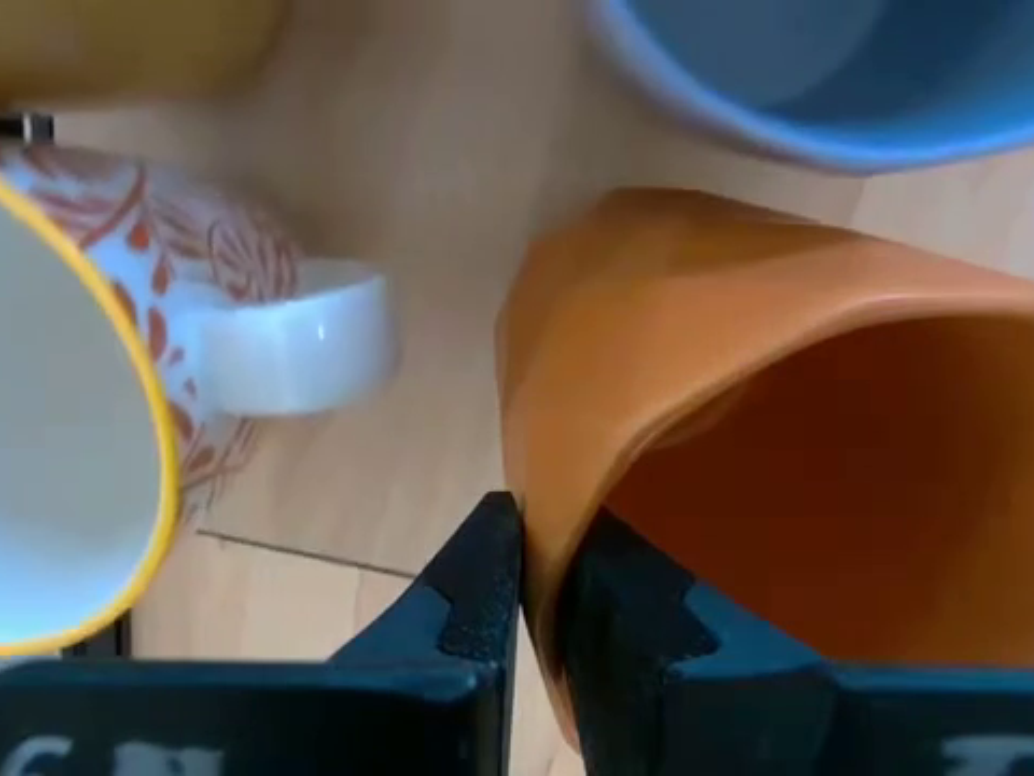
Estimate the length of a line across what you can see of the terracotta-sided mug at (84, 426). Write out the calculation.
True span ~ 7.9 cm
Opposite edges: (84, 151), (84, 634)
Span in pixels = 634 - 151 = 483 px
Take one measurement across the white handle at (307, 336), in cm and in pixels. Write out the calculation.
True span ~ 3.1 cm
Opposite edges: (198, 360), (392, 318)
Span in pixels = sqrt((392 - 198)**2 + (360 - 318)**2) = 198 px
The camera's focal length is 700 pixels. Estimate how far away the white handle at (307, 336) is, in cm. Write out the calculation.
Depth = focal length * true span / span in pixels = 700 * 3.1 / 198 = 11.0 cm
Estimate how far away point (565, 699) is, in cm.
9.0
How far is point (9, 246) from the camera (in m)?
0.095
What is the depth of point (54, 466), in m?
0.117
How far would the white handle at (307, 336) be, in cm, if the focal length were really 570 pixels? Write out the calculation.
Depth = focal length * true span / span in pixels = 570 * 3.1 / 198 = 8.9 cm
